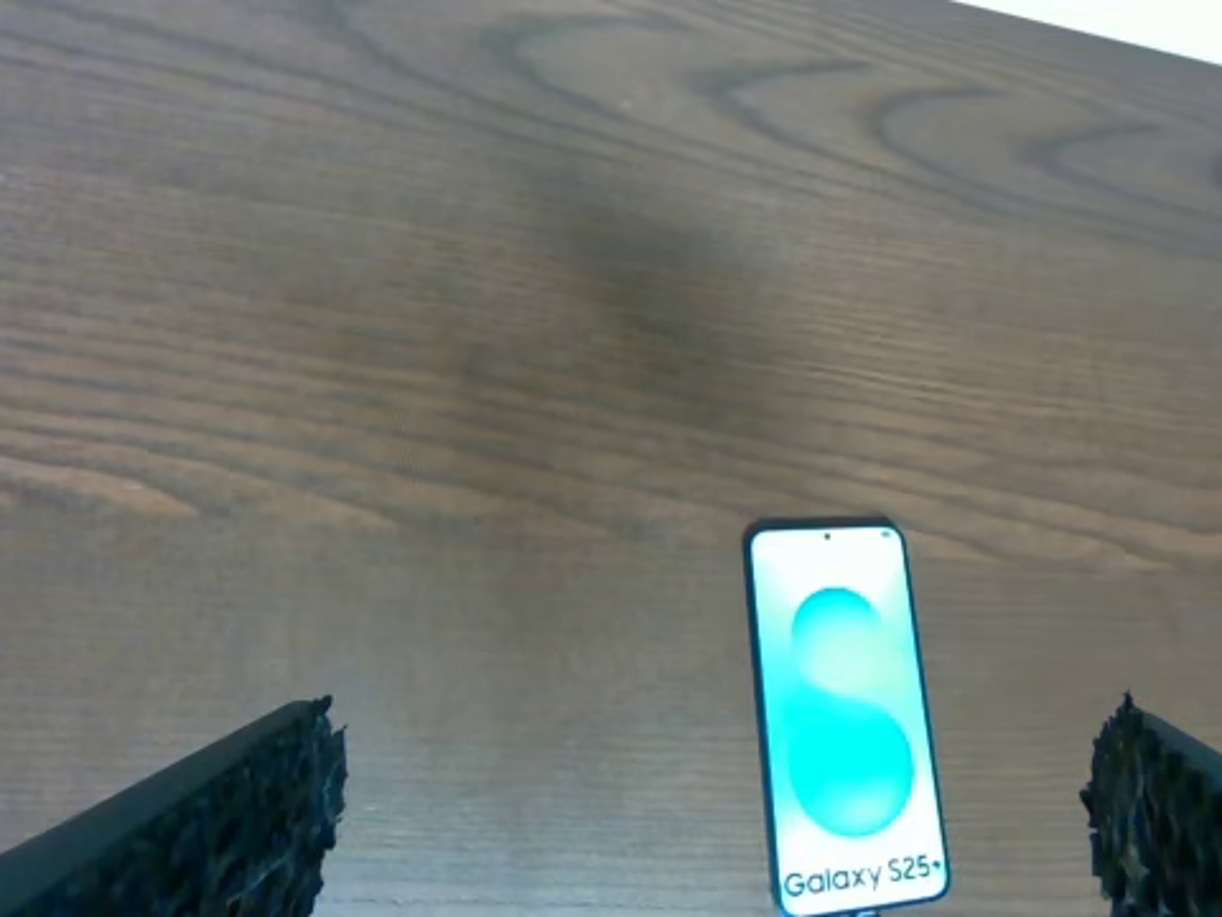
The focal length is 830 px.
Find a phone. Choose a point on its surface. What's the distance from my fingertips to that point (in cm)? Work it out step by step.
Where the fingertips would meet: at (716, 752), depth ~ 9.5 cm
Phone: at (846, 729), depth ~ 34.9 cm
Forward = object depth - fingertip depth = 34.9 - 9.5 = 25.4 cm
Right of the fingertips ~ 5.2 cm
Down from the fingertips ~ 8.0 cm
Distance = sqrt(forward**2 + right**2 + down**2) = sqrt(25.4**2 + 5.2**2 + 8.0**2) = 27.1 cm
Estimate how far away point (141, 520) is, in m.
0.309
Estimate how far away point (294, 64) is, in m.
0.381
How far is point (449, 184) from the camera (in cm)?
38.4
